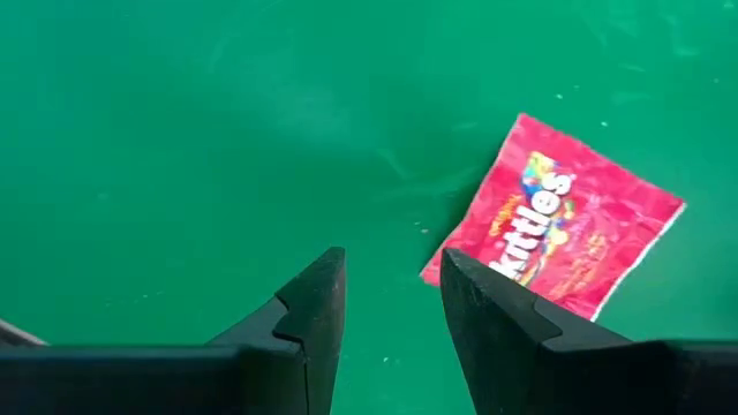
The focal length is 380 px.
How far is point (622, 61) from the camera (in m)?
0.145
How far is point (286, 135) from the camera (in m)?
0.165
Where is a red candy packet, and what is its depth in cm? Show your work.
Location: (567, 219)
Endpoints: (478, 193), (620, 282)
Apparent span = sqrt((620 - 478)^2 + (282 - 193)^2) = 168 px
Real span ≈ 7.5 cm
Distance = focal length * real span / apparent span = 380 * 7.5 / 168 = 17.0 cm
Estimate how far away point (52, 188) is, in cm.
18.2
